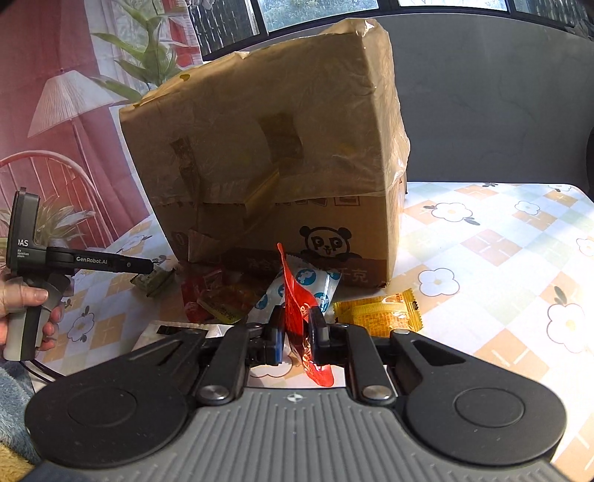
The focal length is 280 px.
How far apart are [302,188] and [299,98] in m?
0.070

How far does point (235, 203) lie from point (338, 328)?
0.589 feet

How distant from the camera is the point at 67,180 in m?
0.442

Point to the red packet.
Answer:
(297,308)

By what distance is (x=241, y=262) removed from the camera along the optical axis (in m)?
0.307

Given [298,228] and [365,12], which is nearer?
[298,228]

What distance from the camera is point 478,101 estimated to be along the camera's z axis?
40.50 inches

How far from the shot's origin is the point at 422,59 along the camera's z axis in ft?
3.339

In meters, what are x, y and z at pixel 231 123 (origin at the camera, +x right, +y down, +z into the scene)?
(-0.051, -0.099, 0.204)

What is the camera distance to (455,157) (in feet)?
4.110

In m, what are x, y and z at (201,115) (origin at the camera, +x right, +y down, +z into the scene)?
(-0.080, -0.112, 0.211)

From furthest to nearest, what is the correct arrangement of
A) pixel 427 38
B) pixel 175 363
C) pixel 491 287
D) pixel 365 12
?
pixel 365 12 → pixel 427 38 → pixel 491 287 → pixel 175 363

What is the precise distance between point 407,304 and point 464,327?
0.053m

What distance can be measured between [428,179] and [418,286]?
54.02 inches

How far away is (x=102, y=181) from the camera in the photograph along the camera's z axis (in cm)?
52.7

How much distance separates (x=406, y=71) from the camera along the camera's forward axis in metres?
1.083

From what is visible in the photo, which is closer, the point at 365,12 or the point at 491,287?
the point at 491,287

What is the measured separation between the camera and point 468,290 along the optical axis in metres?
0.211
